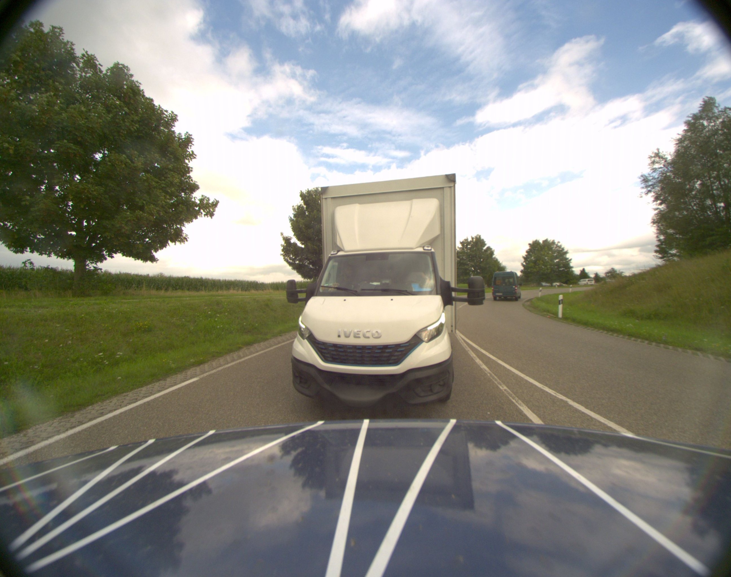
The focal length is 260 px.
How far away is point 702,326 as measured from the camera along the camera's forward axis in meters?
9.20

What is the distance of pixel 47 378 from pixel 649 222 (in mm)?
30873

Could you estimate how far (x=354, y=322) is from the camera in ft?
9.71

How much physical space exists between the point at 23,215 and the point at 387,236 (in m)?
14.7

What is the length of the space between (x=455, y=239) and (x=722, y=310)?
1228 centimetres

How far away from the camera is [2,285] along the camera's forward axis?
608 inches

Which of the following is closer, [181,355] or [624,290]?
[181,355]

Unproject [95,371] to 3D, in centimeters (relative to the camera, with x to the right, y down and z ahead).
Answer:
(-556, 164, 525)

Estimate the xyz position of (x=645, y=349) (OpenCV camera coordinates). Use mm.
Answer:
(7540, 1567, 6938)

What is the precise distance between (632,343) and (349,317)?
368 inches

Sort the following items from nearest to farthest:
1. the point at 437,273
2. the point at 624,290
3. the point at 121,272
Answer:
the point at 437,273 → the point at 624,290 → the point at 121,272

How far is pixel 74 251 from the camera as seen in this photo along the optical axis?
11312 millimetres

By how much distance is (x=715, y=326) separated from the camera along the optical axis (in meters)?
8.90

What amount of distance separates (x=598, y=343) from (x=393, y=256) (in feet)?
24.5

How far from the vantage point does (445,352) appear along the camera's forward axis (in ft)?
9.87

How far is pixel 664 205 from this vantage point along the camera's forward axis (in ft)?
59.1

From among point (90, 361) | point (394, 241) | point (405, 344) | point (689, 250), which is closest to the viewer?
point (405, 344)

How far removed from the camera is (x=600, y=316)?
44.3 feet

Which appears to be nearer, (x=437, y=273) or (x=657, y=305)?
(x=437, y=273)

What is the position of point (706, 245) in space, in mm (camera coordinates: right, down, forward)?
(22003, -2971, 16651)

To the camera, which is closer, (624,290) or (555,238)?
(624,290)

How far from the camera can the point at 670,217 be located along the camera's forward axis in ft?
54.3

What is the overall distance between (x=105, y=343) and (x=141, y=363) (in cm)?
108
